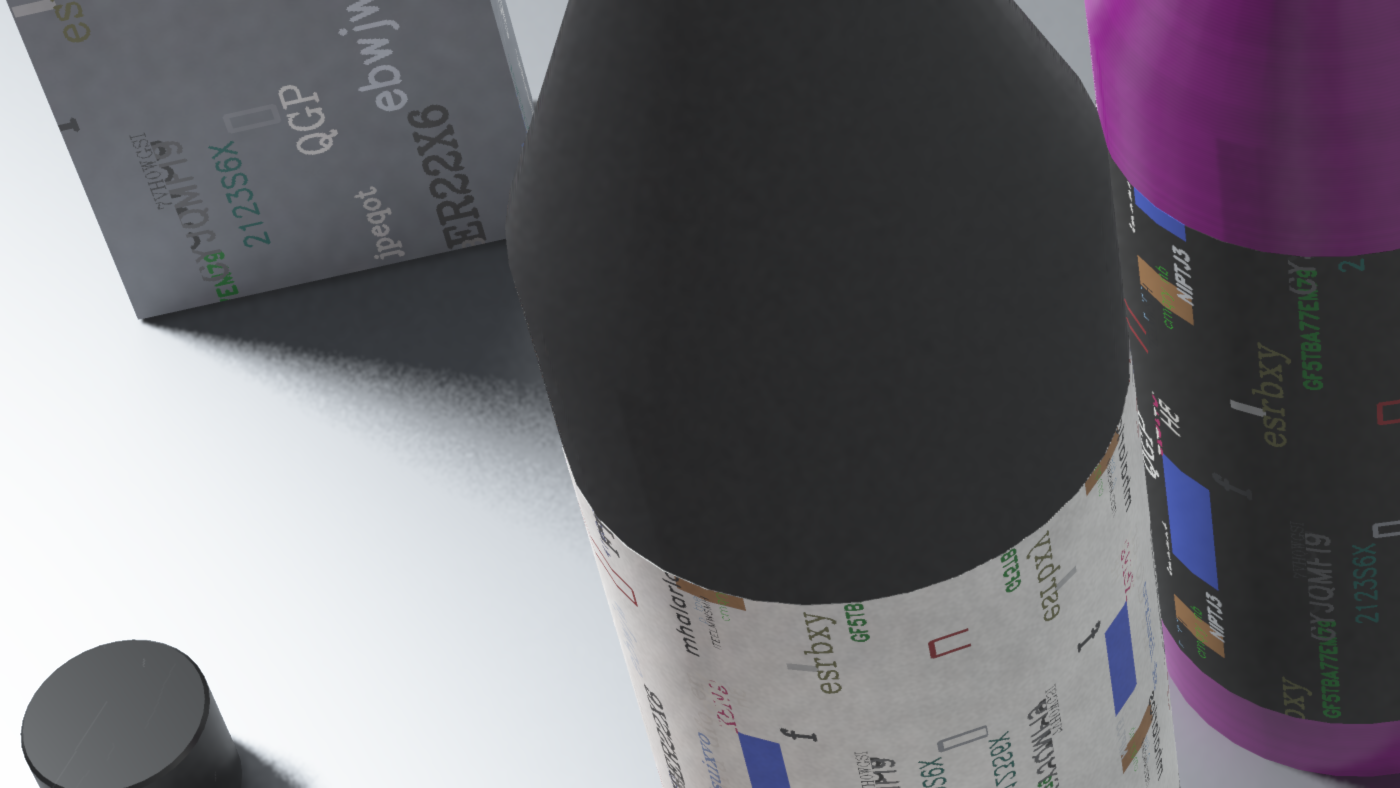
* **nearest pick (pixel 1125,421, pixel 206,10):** Pixel 1125,421
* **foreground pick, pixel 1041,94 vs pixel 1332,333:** Pixel 1041,94
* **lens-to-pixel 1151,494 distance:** 59.1 centimeters
